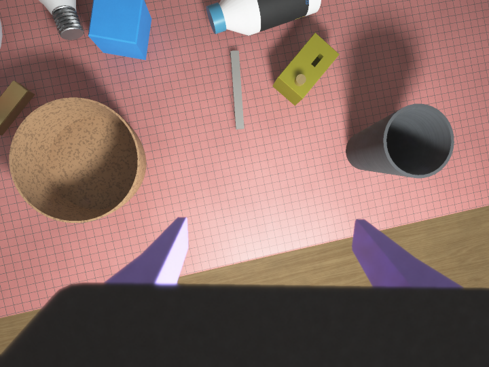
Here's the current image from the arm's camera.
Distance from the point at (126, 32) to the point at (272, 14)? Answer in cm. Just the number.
15.8

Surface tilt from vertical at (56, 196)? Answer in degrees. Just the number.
8

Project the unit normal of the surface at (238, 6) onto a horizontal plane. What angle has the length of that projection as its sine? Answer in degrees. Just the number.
34

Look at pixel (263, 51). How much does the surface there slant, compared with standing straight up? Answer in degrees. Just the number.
90

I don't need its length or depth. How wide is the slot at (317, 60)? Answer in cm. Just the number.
0.6

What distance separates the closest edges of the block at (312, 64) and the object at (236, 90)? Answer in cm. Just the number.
3.9

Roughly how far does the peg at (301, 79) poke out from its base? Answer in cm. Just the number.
0.8

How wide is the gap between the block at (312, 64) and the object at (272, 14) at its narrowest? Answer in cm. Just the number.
2.6

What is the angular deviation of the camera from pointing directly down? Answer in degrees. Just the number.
5

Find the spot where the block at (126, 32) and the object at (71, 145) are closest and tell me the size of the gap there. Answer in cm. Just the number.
6.8

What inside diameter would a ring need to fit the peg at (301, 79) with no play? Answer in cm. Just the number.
1.1

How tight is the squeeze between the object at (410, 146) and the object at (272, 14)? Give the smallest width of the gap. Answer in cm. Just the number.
14.8

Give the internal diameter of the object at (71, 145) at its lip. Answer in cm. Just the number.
12.1

